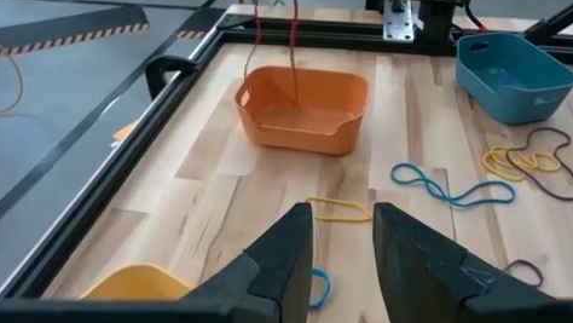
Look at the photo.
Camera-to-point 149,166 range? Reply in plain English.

Roughly 46.9 cm from the viewpoint.

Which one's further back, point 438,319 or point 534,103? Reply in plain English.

The farther one is point 534,103.

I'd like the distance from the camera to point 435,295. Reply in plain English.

I'd estimate 6.5 cm.

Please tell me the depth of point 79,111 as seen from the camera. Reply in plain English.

Point 79,111 sits about 210.7 cm away.

